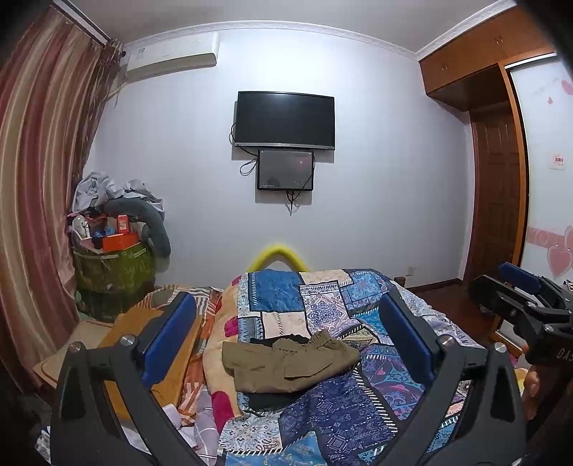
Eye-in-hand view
which is deeper the surface at (349, 379) or the surface at (391, 230)
A) the surface at (349, 379) B) the surface at (391, 230)

B

In this picture, how far from the camera is the surface at (466, 287)?
A) 5.3m B) 3.7m C) 1.8m D) 2.6m

C

Which one's nearer, the surface at (220, 56) or the surface at (439, 351)?
A) the surface at (439, 351) B) the surface at (220, 56)

A

If you measured straight from the surface at (349, 379) to the surface at (174, 197) with a ruler, what would you get?
A) 4.3m B) 2.6m C) 1.6m D) 1.0m

C

Estimate how far from the lens the surface at (174, 197) is.
A) 1.5m B) 2.7m

A

If I drew a straight line from the surface at (466, 287) to the surface at (439, 351), how long would it be?
A) 5.6m B) 0.7m C) 2.7m D) 1.3m

C

how about the surface at (283, 112), is it farther than 0.95m from the camera
A) No B) Yes

B

